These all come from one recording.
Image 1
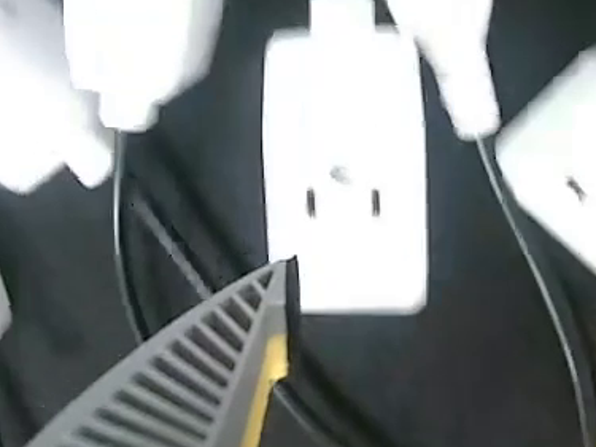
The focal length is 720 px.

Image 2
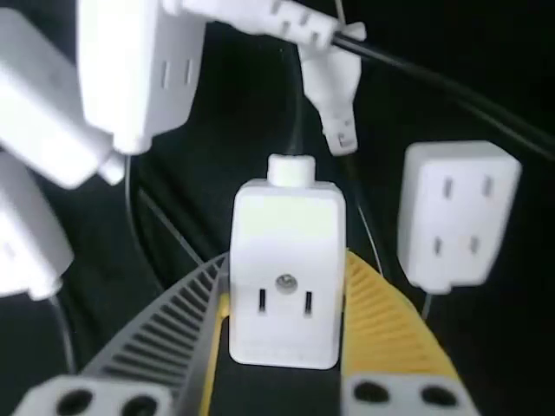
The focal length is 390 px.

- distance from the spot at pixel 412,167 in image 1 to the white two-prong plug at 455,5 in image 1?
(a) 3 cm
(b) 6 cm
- (a)
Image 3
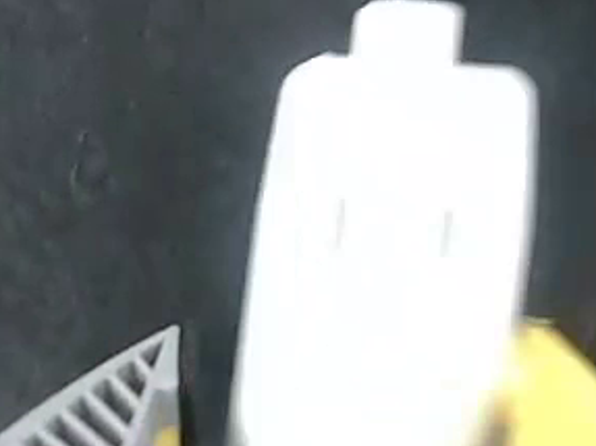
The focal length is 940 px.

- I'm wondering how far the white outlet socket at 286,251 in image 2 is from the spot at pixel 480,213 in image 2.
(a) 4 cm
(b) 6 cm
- (b)
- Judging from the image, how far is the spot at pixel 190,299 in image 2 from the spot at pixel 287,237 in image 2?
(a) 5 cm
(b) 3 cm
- (b)
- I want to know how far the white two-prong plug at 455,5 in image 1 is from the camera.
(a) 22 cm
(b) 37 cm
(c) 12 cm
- (c)
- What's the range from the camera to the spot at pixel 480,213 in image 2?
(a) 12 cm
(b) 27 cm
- (a)
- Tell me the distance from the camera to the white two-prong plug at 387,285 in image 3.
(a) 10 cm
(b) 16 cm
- (a)
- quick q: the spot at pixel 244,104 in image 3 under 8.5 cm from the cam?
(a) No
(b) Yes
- (a)
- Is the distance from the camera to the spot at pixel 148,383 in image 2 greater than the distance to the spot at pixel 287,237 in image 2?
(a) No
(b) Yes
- (a)
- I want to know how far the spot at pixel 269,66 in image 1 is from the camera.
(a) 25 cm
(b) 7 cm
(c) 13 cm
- (c)
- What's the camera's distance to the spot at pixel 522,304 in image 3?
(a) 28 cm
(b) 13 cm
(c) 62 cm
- (b)
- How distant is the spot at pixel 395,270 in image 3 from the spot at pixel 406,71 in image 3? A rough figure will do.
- 2 cm
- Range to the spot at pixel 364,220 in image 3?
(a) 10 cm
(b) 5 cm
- (a)
